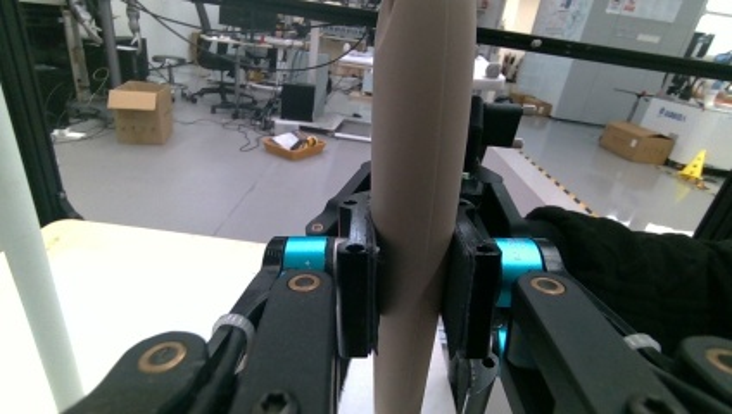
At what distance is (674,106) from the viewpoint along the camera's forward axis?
11.725 feet

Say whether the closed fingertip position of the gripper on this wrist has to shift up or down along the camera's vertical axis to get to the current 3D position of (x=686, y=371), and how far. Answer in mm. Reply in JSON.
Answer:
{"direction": "down", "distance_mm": 17}

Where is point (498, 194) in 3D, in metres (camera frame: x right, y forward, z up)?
(0.065, 0.184, 0.006)

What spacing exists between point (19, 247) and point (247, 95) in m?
3.872

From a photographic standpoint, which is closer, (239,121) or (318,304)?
(318,304)

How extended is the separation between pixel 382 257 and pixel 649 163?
4513 millimetres

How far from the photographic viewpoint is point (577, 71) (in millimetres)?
4166

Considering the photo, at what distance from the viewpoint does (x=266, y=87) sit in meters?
3.756

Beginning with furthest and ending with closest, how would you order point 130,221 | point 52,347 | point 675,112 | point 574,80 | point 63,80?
point 574,80
point 675,112
point 63,80
point 130,221
point 52,347

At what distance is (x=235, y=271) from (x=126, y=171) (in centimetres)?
218.0

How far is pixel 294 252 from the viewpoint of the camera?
0.087 metres

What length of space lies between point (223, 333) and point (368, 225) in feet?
0.133

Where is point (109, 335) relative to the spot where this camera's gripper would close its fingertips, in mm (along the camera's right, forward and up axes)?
(-277, 274, -127)

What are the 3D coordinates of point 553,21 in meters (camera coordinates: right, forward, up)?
(2.105, 4.181, 2.088)

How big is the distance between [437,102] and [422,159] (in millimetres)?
12

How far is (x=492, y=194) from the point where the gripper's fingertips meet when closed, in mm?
91

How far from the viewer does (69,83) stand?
294.6cm

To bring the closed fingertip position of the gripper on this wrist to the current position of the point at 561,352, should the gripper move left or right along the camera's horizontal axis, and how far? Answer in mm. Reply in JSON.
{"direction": "right", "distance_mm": 19}

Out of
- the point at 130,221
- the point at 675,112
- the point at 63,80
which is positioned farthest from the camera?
the point at 675,112

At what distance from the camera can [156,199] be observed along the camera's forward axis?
200.3cm

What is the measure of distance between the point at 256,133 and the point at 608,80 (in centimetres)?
377.5

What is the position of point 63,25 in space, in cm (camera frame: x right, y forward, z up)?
(-235.7, 289.3, 141.7)

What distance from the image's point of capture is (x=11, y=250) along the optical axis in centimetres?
22.4

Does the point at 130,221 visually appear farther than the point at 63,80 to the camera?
No

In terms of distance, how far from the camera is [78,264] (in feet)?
1.585

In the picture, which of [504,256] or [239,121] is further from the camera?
[239,121]

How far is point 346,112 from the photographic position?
13.769 ft
